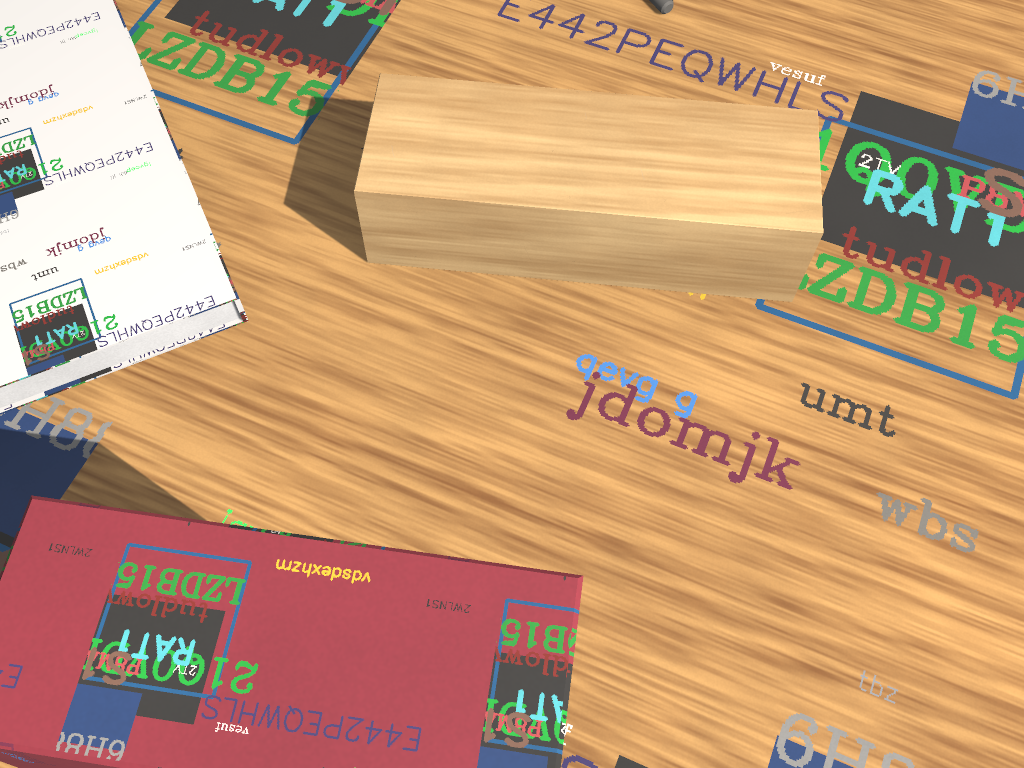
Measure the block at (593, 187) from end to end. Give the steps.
Actual span ≈ 16.6 cm
Opposite edges: (359, 167), (821, 207)
Apparent span = √((821 − 359)² + (207 − 167)²) = 464 px
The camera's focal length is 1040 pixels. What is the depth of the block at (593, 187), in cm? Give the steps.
Depth = focal length × actual span / apparent span = 1040 × 16.6 / 464 = 37.2 cm
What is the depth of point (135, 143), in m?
0.418
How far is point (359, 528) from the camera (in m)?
0.360
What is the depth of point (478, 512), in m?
0.363
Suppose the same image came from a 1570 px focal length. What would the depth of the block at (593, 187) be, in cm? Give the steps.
Depth = focal length × actual span / apparent span = 1570 × 16.6 / 464 = 56.2 cm
